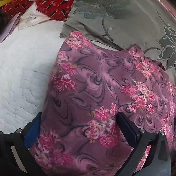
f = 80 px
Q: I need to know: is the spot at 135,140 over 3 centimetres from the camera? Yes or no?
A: yes
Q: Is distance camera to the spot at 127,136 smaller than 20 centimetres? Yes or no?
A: yes
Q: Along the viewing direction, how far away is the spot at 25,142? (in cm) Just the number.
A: 4.6
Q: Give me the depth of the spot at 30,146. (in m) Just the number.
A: 0.053
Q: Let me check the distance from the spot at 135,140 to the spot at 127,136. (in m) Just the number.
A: 0.014
